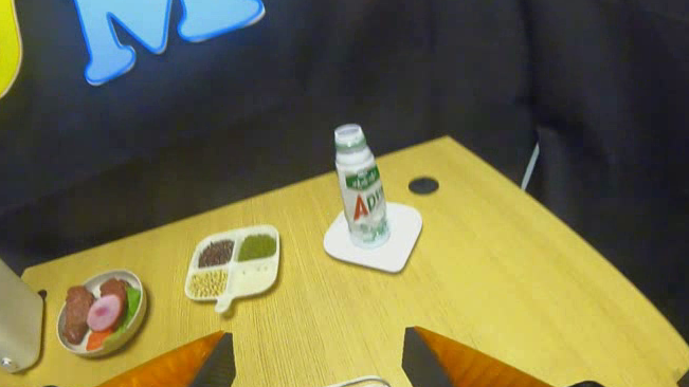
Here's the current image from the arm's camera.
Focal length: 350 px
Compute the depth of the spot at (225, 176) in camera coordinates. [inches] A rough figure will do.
I'd say 27 in.
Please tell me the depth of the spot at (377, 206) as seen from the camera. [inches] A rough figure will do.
It's about 19 in away.
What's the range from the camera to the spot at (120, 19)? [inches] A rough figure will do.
I'd say 17 in.
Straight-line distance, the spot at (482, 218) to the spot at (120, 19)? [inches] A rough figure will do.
About 29 in, straight-line.
